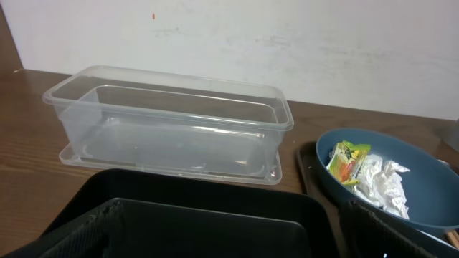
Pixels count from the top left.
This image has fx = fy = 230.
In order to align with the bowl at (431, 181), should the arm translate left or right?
right
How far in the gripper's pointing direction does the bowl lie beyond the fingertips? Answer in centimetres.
about 19.9 centimetres
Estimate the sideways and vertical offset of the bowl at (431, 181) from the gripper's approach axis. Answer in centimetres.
29.3 centimetres to the right / 14.5 centimetres down
